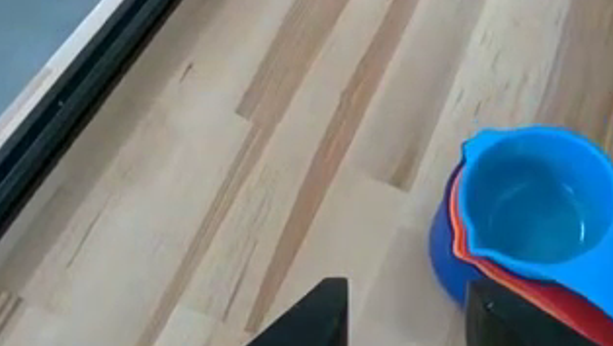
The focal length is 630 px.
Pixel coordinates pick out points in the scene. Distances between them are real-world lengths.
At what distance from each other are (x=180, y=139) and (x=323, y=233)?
10.0cm

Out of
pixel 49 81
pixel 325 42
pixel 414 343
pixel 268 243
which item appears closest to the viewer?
pixel 414 343

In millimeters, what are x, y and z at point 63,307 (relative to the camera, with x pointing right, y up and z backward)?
(-119, -67, -319)

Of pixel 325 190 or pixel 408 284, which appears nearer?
pixel 408 284

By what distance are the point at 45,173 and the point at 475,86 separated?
0.871ft

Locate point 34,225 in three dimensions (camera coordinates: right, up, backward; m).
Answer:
(-0.141, -0.028, -0.340)

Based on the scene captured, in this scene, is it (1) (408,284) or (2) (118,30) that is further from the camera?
(2) (118,30)

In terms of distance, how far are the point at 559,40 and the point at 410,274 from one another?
0.220m

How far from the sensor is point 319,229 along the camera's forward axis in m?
0.351

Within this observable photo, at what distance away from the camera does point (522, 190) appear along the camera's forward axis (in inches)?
12.42

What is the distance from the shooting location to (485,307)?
0.303 feet

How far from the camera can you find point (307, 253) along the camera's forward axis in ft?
1.127

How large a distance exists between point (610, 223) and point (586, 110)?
6.31 inches

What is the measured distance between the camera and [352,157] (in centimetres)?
37.7

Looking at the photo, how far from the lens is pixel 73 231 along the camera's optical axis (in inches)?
13.37

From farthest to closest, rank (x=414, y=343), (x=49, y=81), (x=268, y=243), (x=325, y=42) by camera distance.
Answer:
1. (x=325, y=42)
2. (x=49, y=81)
3. (x=268, y=243)
4. (x=414, y=343)

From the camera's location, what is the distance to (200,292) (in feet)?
1.076

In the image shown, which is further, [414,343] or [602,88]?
[602,88]

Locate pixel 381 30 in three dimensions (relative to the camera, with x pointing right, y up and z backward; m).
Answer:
(0.052, 0.097, -0.432)

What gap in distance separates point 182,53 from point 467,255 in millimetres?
225

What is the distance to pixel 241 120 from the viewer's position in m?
0.384

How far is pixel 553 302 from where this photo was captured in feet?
0.886

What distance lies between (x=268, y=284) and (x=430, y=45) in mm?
202
